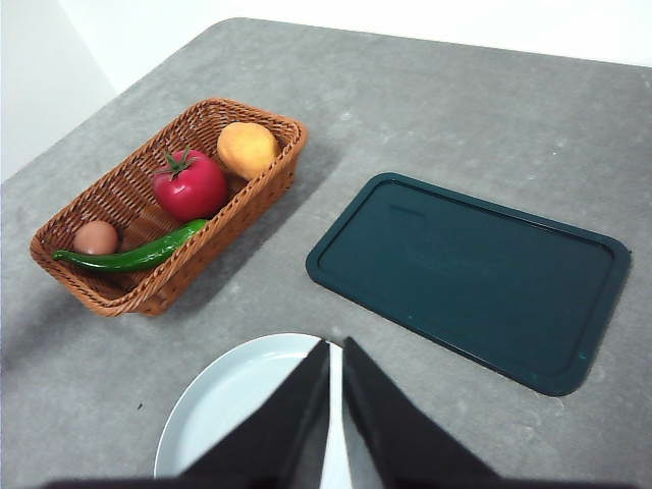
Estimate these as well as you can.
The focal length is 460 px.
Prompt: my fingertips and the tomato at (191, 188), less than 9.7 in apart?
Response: No.

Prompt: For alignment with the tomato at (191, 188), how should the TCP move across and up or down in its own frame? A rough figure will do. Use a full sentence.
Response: To line the gripper up with the tomato at (191, 188) in its own frame, it should move 15 cm left and 5 cm down.

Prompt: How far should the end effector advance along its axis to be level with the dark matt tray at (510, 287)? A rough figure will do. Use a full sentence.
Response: Depth-wise, along the approach, the dark matt tray at (510, 287) lies in front of the fingers by 26 cm.

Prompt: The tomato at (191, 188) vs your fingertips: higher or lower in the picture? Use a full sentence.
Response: In the picture, the tomato at (191, 188) appears higher than the fingertips.

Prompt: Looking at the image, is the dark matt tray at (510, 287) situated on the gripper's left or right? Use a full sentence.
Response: The lateral correction needed for the dark matt tray at (510, 287) is to the right.

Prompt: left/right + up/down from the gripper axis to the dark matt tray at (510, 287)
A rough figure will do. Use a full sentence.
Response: The sideways and vertical offset from the gripper's axis to the dark matt tray at (510, 287) is 15 cm right and 11 cm down.

